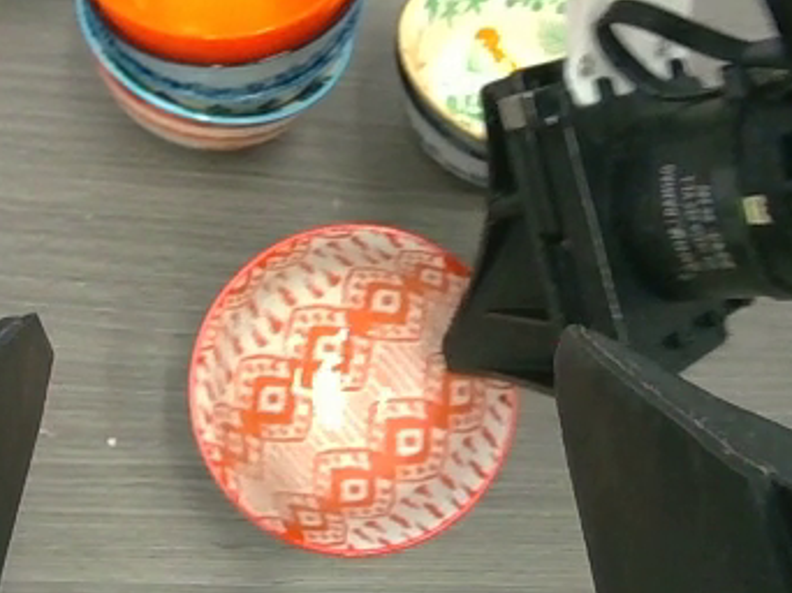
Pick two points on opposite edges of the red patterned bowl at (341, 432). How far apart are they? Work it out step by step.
Actual size ≈ 12.3 cm
Edge pixels: (287, 242), (406, 546)
Size in pixels = √((406 − 287)² + (546 − 242)²) = 326 px
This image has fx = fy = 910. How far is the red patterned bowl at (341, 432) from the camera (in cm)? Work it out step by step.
Distance = focal length × actual size / size in pixels = 910 × 12.3 / 326 = 34.3 cm
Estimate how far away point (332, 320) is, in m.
0.36
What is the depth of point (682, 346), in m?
0.27
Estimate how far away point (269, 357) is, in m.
0.35
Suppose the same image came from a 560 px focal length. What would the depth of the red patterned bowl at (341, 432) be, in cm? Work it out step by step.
Distance = focal length × actual size / size in pixels = 560 × 12.3 / 326 = 21.1 cm
